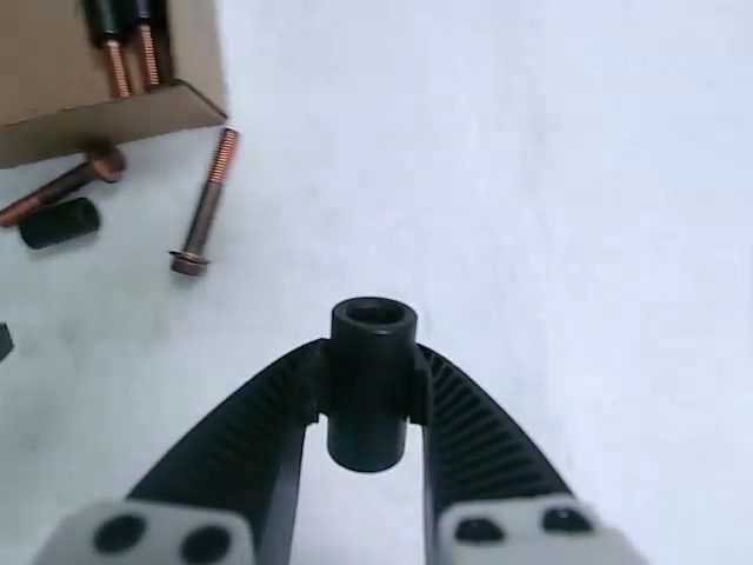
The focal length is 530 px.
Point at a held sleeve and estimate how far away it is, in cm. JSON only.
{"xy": [373, 336], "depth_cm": 12.4}
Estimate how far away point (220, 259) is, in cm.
27.1
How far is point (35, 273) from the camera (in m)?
0.279
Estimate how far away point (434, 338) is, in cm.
26.2
